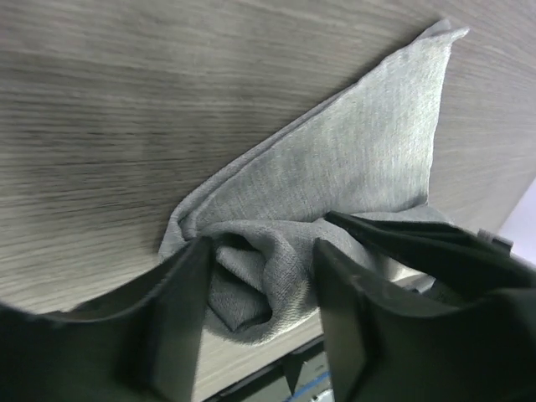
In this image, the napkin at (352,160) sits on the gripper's right.
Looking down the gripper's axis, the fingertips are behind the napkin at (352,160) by 6.2 centimeters.
